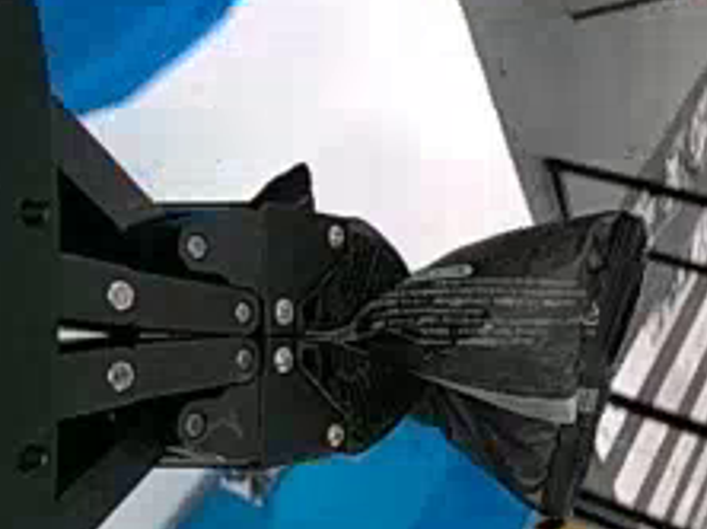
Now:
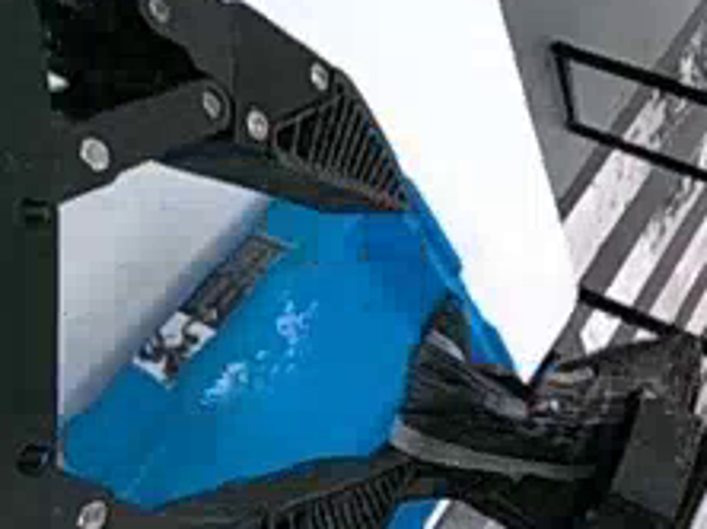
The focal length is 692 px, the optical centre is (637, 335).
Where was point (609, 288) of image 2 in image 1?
[615, 381]
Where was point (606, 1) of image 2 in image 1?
[593, 117]
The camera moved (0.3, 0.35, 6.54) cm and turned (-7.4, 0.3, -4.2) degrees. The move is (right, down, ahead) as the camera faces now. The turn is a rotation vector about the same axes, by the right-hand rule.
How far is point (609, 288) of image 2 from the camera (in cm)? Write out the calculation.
Match in image 1: (615, 381)
Lens distortion: small
Corrected for the turn = (615, 381) rotated by (7.4, -0.3, 4.2) degrees = (611, 290)
Shift in x = 611 - 609 = 2 px, too small to triangulate
Depth by eye ≈ 322.7 cm
